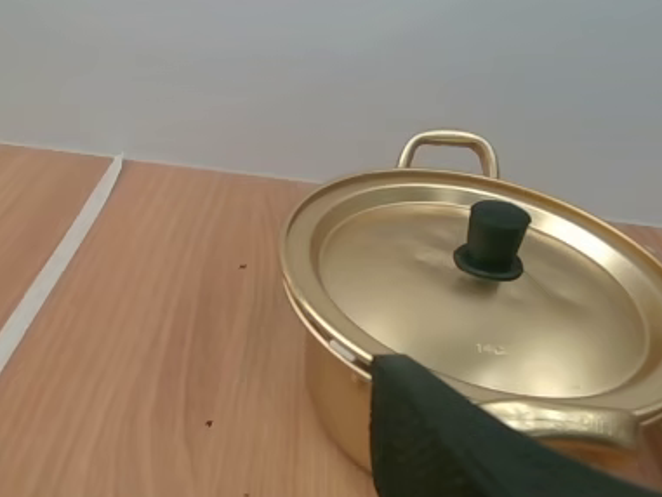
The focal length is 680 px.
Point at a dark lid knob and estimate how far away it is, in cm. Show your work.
Location: (496, 230)
Edges: (485, 276), (500, 200)
Apparent size = √((500 − 485)² + (276 − 200)²) = 77 px
Physical size ≈ 3.2 cm
Distance = focal length × physical size ÷ apparent size = 680 × 3.2 ÷ 77 = 28.3 cm
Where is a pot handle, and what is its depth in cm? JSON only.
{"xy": [433, 138], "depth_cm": 35.8}
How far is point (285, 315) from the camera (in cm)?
36.4
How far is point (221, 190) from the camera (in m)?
0.475
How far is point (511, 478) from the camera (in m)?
0.072
